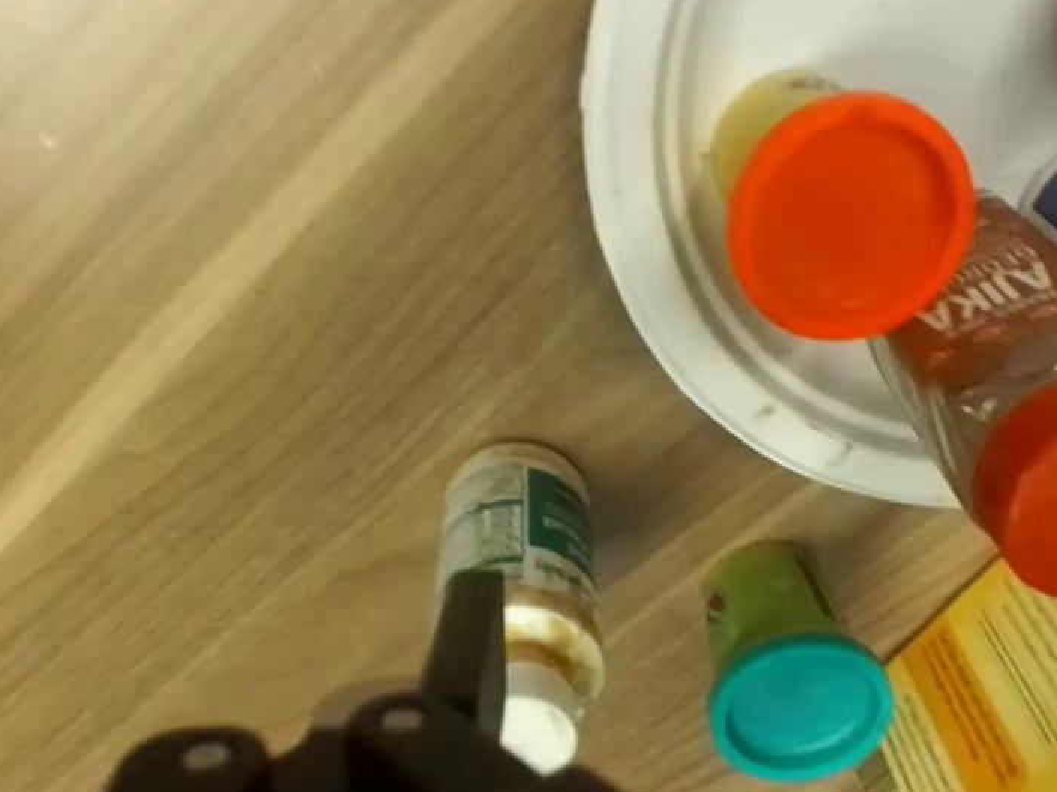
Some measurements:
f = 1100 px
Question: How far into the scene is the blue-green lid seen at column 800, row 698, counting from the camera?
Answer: ~11.8in

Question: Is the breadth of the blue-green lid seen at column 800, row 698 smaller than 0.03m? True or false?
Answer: False

